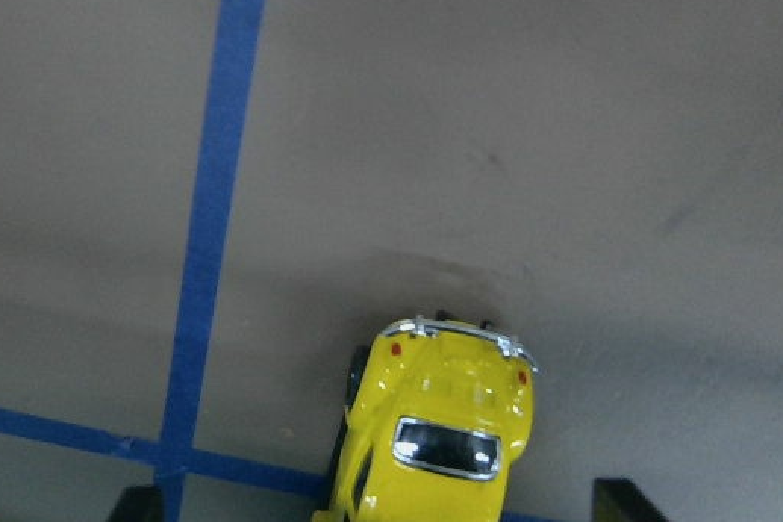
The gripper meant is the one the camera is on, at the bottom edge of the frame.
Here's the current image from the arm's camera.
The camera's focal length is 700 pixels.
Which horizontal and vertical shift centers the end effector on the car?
14 mm right and 14 mm up, then it's aligned.
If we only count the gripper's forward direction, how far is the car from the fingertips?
Around 6 mm to go.
